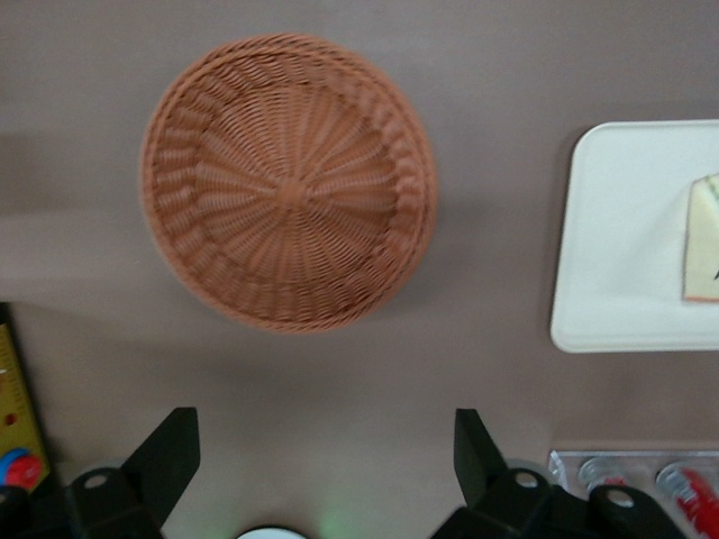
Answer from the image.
The planar move that aligns the end effector with the basket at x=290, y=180 is 2.5 inches to the left and 4.0 inches up.
Looking down the gripper's axis, the fingertips are behind the basket by 12.8 inches.
